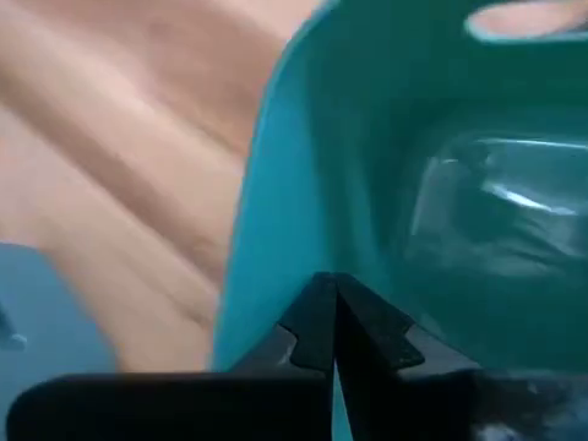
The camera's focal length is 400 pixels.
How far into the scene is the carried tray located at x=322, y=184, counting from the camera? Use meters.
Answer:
0.112 meters.
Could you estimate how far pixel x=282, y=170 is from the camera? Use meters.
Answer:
0.100 meters.
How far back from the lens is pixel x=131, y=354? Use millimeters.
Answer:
166 millimeters.
